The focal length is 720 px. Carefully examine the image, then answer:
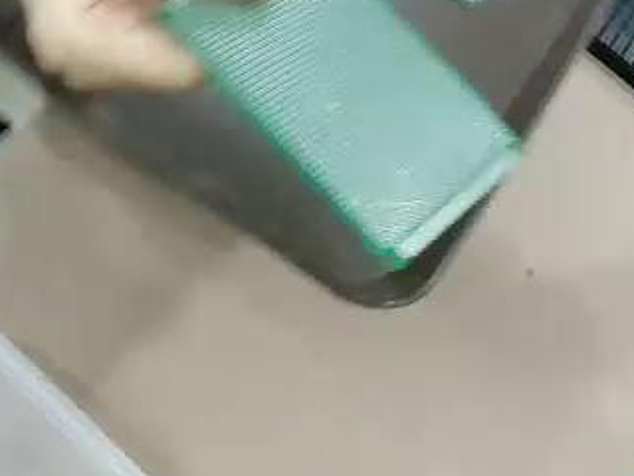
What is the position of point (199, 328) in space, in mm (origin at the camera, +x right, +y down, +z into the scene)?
(-87, 66, 520)

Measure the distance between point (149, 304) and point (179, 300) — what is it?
0.02 metres

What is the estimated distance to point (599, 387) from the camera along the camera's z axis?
1.867 ft

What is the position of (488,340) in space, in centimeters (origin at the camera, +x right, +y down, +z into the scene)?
(14.0, 8.1, 56.5)

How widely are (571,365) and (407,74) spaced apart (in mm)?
389

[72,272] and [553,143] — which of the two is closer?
[72,272]

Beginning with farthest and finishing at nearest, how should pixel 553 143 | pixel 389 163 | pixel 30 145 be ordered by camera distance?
pixel 553 143
pixel 30 145
pixel 389 163

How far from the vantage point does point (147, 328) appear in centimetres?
51.2

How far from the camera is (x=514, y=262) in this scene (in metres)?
0.60

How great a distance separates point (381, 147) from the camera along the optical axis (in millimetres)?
254

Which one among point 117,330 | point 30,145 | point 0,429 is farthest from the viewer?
point 30,145

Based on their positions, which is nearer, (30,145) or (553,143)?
(30,145)

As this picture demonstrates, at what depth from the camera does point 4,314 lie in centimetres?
49.3

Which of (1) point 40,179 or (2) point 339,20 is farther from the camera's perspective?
(1) point 40,179

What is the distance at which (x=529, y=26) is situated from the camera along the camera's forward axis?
45.5 cm

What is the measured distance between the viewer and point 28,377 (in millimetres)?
395

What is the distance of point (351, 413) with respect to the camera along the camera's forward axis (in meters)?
0.52

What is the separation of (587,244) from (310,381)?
0.29 meters

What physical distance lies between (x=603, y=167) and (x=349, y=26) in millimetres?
476

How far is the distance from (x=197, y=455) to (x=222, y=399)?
0.147 feet

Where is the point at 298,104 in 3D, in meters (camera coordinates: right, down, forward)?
(-0.006, -0.048, 0.253)

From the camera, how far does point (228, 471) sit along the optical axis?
1.575 ft

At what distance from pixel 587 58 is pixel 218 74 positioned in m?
0.59
